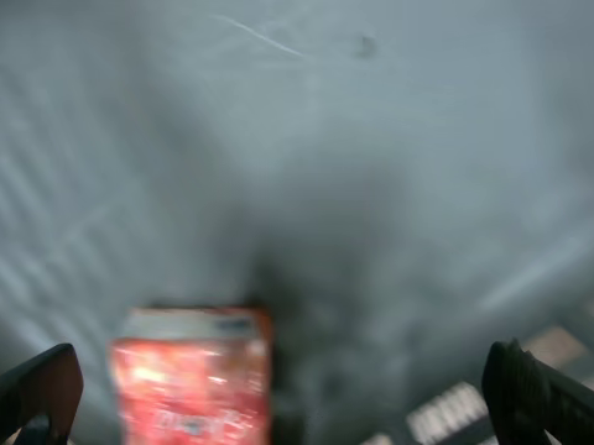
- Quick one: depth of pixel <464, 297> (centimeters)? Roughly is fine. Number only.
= 16
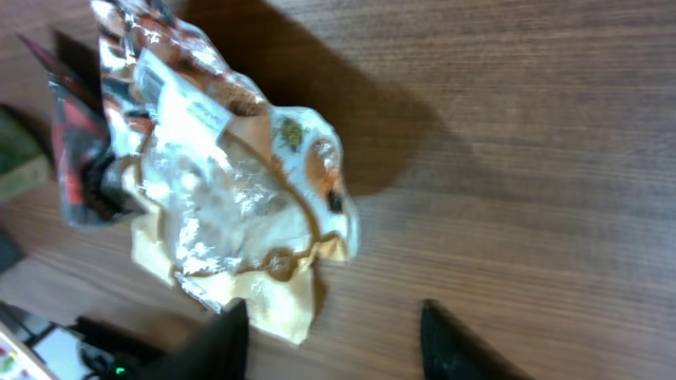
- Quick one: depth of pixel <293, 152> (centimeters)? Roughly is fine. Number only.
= 13
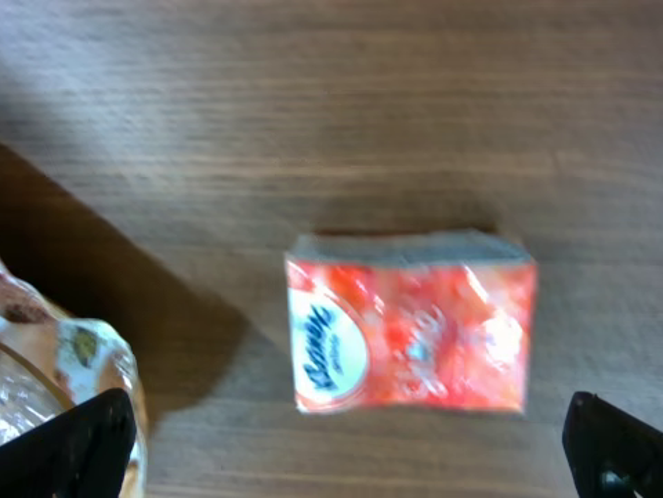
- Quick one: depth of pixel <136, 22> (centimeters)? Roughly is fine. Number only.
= 15
